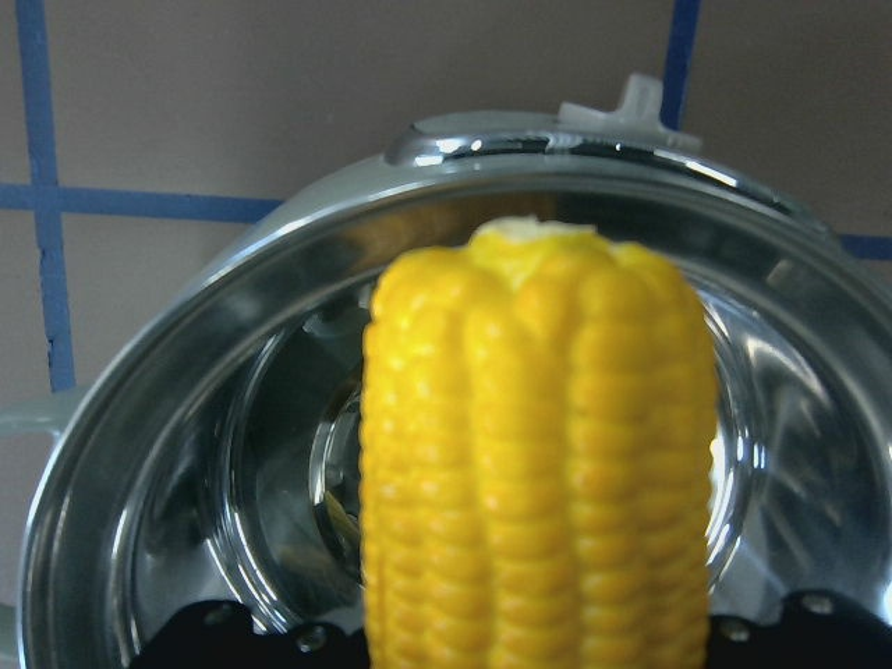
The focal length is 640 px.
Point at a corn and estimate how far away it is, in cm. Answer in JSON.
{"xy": [537, 428], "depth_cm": 9.2}
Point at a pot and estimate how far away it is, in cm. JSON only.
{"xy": [202, 474], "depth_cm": 19.8}
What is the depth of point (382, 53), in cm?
24.3
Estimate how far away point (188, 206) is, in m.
0.254
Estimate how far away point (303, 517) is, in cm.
24.7
